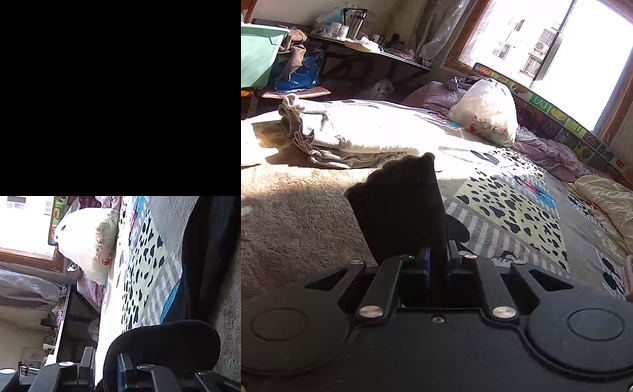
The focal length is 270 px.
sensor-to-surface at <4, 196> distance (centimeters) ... 183.0
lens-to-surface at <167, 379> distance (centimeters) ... 8.5
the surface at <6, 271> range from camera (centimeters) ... 203.9
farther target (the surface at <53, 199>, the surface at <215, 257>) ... surface at <53, 199>
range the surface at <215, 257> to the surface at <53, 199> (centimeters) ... 170.1
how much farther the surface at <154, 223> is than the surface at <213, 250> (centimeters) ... 28.4
